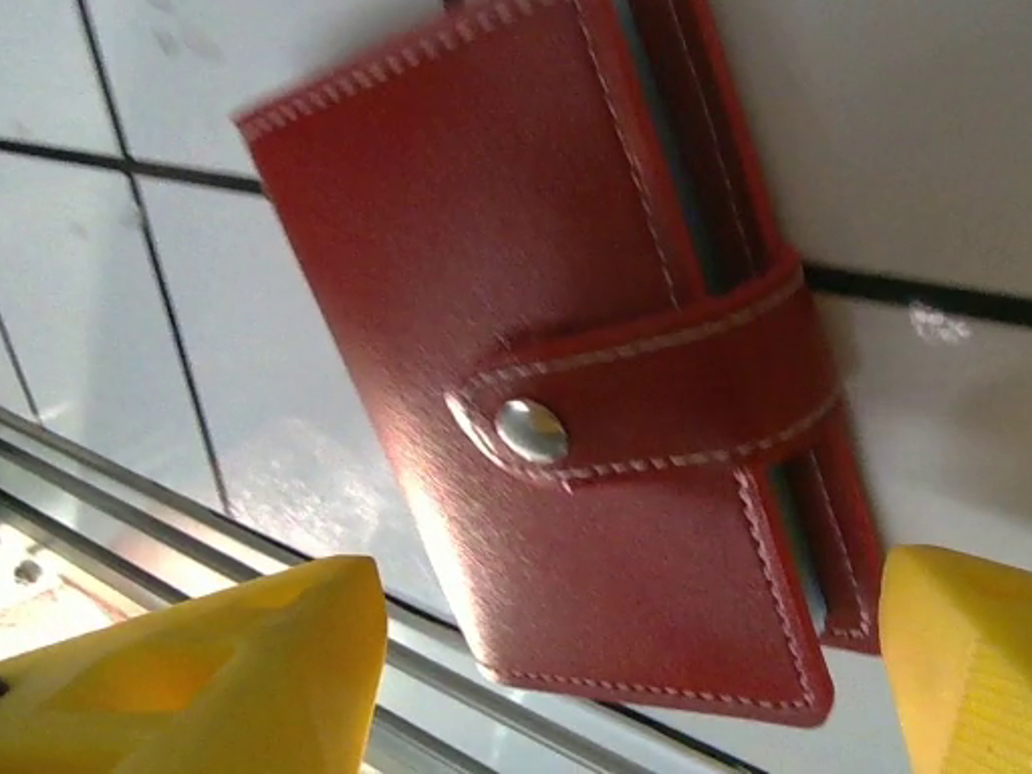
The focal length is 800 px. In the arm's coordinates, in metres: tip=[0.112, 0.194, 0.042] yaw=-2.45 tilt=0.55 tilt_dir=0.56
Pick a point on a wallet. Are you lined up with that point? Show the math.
Wallet: pixel (519, 194)
Where the gripper would land: (686, 519)
Error right in the image ≈ -0.024 m
Error up in the image ≈ 0.042 m
Image right, in the arm's axes = (cos(yaw), sin(yaw)) = (cos(-2.45), sin(-2.45)) = (-0.770, -0.638)
Image up, in the arm's axes = (-sin(yaw), cos(yaw)) = (0.638, -0.770)
Move = error right × image right + error up × image up = -0.024 × (-0.770, -0.638) + 0.042 × (0.638, -0.770) = (0.045, -0.017) m
Target = tip + move = (0.112, 0.194) + (0.045, -0.017) = (0.157, 0.177) m
Length of the move = √(0.045² + (-0.017)²) = 0.048 m
Lined up (within 0.02 m)? 0.048 ≥ 0.02, so no
